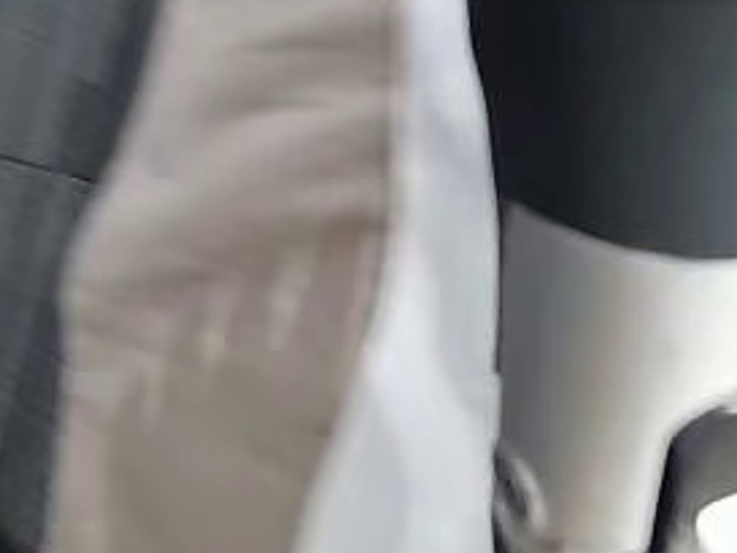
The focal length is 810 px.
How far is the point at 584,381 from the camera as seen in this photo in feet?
0.23

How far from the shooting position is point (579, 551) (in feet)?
0.26

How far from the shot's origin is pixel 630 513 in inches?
2.96

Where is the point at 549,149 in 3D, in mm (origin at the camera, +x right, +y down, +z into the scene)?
(13, -10, 63)

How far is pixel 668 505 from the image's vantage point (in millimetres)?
75

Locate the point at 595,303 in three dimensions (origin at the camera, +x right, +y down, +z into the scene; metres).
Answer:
(0.017, 0.002, 0.067)

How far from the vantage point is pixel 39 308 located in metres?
0.63

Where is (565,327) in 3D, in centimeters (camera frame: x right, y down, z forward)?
(1.5, 0.4, 7.0)

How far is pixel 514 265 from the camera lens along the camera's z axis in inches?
2.83

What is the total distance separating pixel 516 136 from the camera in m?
0.07

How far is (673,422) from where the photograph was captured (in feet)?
0.23

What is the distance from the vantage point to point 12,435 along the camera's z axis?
24.70 inches
